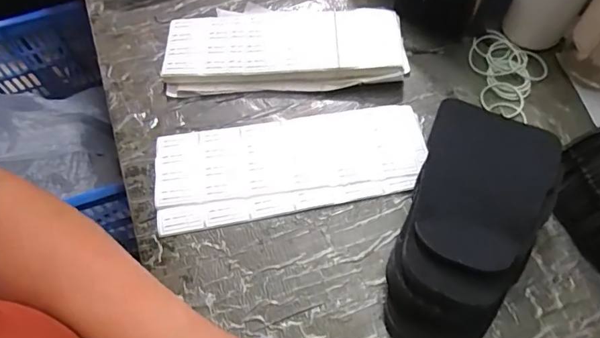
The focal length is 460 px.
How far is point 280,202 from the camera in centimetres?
43.6

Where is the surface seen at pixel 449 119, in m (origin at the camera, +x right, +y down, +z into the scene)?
(0.127, -0.043, 0.395)

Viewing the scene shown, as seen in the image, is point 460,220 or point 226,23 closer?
point 460,220

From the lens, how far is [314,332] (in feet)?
1.267

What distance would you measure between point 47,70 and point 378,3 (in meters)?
0.693

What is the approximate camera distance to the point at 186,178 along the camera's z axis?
44.4cm

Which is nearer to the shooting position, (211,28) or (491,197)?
(491,197)

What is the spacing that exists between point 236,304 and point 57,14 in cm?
67.0

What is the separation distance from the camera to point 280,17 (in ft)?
1.745

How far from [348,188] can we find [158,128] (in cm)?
20.8

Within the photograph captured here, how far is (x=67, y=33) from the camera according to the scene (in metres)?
0.823

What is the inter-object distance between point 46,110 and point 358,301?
0.708 m

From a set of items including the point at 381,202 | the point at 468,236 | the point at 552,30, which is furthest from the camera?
the point at 552,30

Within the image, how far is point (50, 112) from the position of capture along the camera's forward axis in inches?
32.83

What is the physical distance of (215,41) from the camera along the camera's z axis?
50.1cm

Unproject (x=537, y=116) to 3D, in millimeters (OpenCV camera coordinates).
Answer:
(240, -53, 473)

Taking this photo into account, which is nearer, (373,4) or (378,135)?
(378,135)

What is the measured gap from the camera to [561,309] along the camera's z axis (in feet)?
1.284

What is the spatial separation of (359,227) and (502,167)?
0.436ft

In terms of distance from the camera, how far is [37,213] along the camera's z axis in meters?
0.336

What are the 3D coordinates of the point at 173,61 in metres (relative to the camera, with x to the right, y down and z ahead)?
(-0.137, -0.117, 0.494)

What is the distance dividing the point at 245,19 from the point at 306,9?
0.075 metres

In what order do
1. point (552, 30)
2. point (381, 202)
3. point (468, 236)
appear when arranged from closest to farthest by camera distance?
point (468, 236)
point (381, 202)
point (552, 30)
